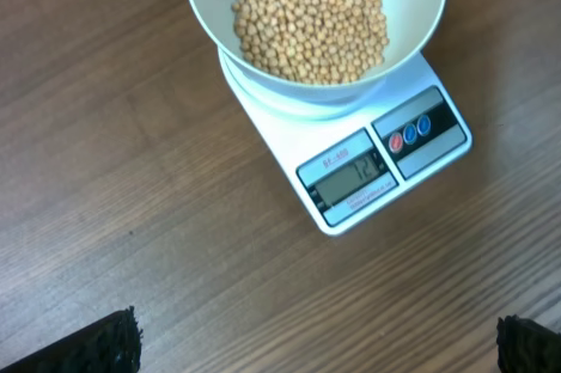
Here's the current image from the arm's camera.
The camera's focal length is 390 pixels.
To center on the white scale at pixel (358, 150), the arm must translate right.
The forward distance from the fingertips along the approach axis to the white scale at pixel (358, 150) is 22.8 cm.
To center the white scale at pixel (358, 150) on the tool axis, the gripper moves 2.4 cm right and 3.2 cm down.
